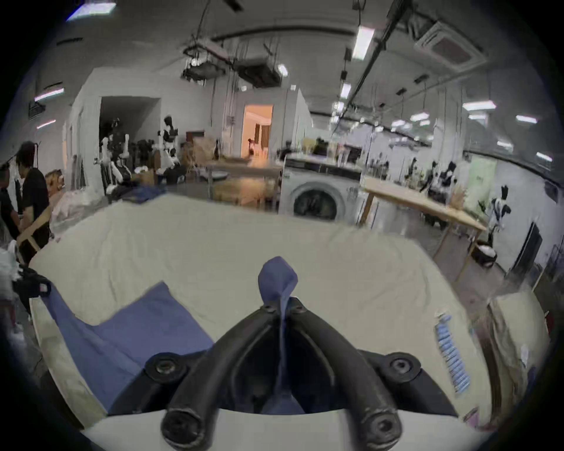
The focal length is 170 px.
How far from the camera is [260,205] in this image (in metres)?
1.588

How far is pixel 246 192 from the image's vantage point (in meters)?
1.654

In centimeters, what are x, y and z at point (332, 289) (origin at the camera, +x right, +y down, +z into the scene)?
(14.9, 18.6, 45.4)

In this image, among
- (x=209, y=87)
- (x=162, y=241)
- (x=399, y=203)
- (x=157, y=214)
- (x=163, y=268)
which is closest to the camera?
(x=163, y=268)

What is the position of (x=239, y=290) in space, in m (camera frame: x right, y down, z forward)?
(-0.115, 0.173, 0.418)

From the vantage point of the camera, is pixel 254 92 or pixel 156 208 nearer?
pixel 156 208

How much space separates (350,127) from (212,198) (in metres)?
7.037

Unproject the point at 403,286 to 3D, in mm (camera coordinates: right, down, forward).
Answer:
(431, 216, 466)

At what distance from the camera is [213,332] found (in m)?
0.297

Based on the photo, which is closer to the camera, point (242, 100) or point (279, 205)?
point (279, 205)

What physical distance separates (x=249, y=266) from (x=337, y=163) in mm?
1049

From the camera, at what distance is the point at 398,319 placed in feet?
1.139

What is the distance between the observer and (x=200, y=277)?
43.4 centimetres

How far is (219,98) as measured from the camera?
14.749 feet

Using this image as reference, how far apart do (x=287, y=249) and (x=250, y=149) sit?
6.286 metres

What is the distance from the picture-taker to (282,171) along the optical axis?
128.0 centimetres

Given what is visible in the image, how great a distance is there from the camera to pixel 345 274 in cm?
51.3

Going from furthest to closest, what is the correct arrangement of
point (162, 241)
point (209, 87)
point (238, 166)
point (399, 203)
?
point (209, 87)
point (238, 166)
point (399, 203)
point (162, 241)

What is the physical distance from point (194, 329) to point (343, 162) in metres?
1.363

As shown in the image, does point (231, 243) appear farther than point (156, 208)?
No

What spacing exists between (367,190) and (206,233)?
1064 mm

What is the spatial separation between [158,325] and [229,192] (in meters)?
1.472

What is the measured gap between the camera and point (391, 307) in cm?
38.7
